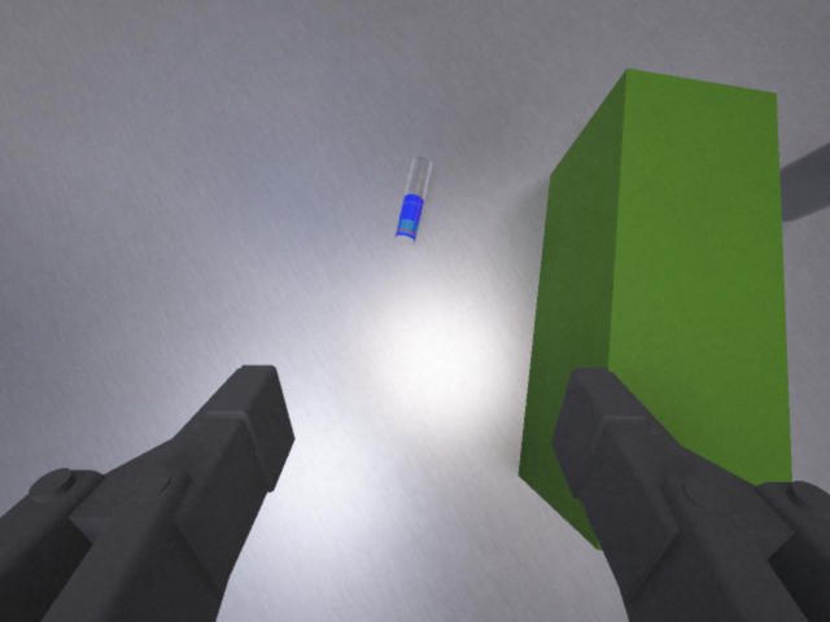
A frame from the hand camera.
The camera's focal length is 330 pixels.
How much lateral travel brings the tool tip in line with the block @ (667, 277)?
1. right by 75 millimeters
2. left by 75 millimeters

1

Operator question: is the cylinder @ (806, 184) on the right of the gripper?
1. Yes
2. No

1

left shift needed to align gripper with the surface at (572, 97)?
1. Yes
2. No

2

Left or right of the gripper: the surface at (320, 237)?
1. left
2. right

1

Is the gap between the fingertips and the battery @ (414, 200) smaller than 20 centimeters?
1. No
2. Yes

2

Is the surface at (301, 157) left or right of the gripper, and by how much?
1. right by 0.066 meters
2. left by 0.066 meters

2

